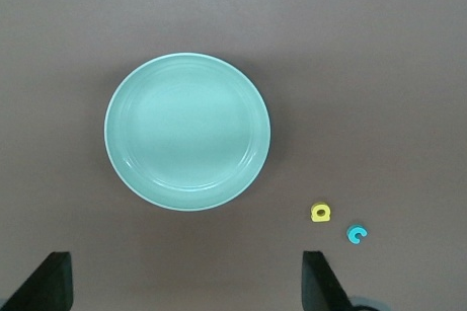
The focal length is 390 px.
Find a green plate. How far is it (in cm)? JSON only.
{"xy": [187, 125], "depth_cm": 49.1}
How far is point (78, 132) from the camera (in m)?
0.496
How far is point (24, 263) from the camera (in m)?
0.542
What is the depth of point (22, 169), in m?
0.507
